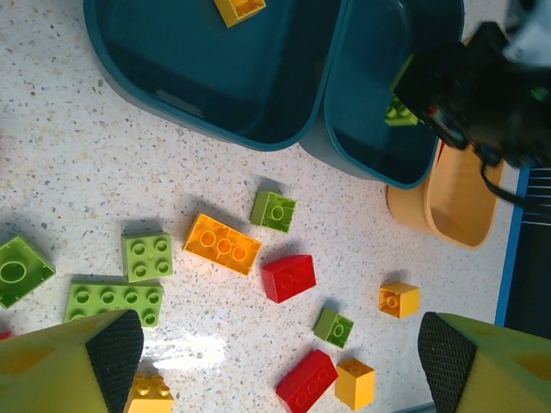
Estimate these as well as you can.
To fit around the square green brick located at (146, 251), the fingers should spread 33 millimetres.
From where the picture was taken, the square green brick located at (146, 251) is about 242 millimetres away.
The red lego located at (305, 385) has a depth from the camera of 334 millimetres.
